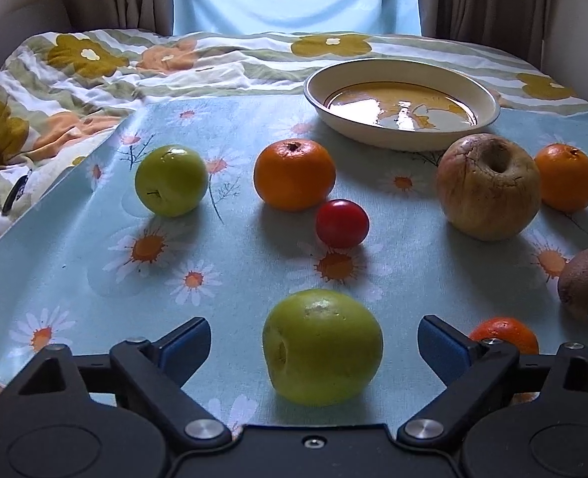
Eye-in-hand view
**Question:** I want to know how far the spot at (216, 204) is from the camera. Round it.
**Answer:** 11 inches or so.

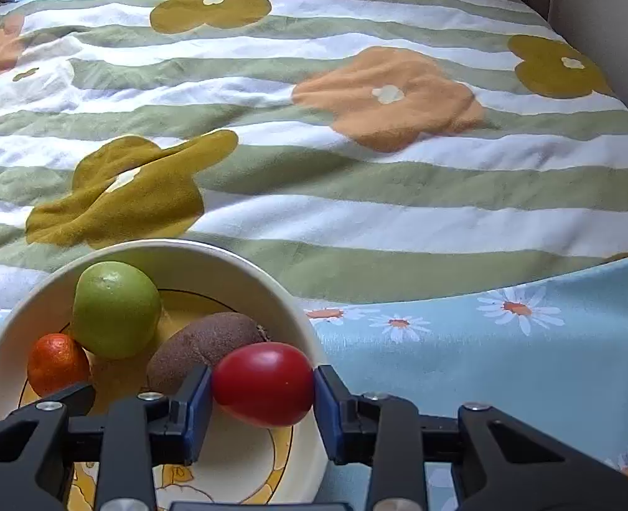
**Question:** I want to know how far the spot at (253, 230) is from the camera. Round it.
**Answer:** 21 inches or so.

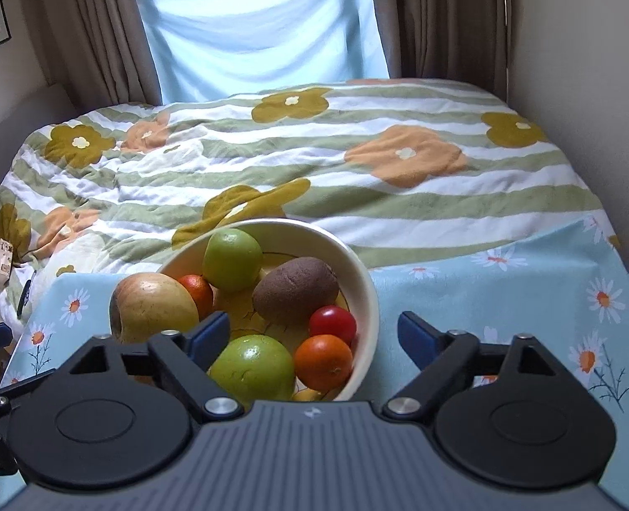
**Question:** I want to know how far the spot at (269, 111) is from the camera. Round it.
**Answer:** 36 inches or so.

